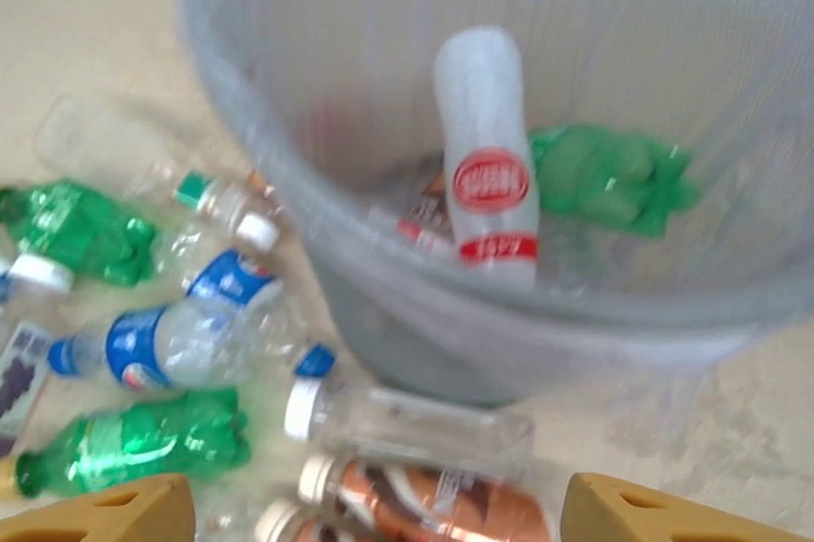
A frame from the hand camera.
### In the wrist camera image, does the green bottle @ (x=610, y=180) need to be moved right or left to be at the white bottle @ (x=485, y=160)?
left

### do the fingertips undershoot the white bottle @ (x=485, y=160) when the gripper goes 10 cm forward?
yes

